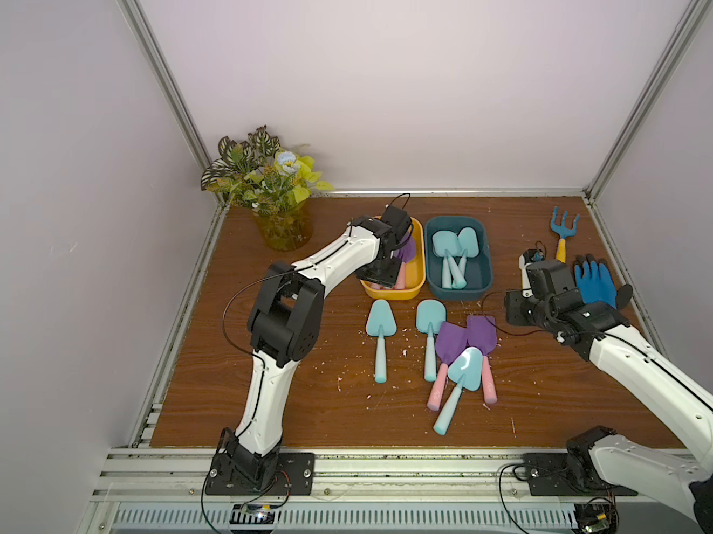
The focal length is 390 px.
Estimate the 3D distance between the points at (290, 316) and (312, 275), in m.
0.07
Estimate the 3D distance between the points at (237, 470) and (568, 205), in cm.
110.4
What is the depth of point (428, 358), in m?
0.88
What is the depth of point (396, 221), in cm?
80.6
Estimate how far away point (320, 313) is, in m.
0.58
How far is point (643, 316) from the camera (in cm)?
100.7
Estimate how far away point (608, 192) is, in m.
1.20
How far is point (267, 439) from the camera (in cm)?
63.8
